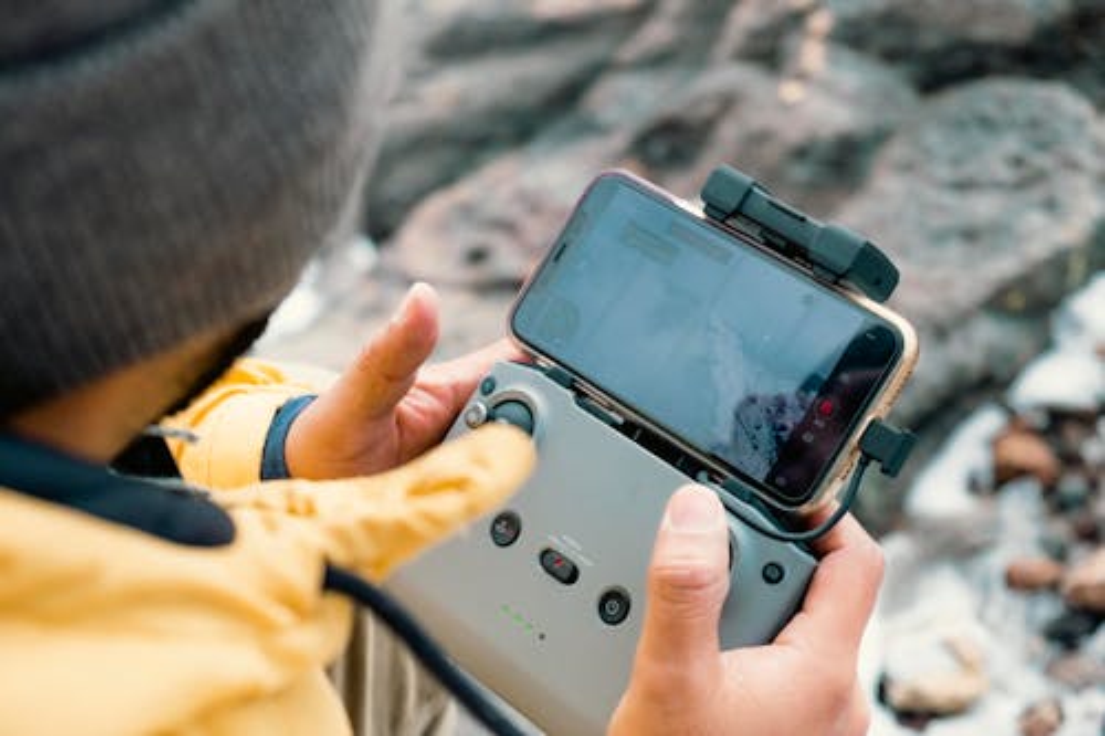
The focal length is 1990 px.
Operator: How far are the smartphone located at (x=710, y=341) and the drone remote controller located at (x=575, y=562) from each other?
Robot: Somewhere around 10.5 cm.
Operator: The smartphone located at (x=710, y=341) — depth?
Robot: I'd say 75.7 cm.
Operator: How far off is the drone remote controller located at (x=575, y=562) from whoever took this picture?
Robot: Somewhere near 71.3 cm.
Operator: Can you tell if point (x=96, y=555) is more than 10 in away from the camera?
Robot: Yes.
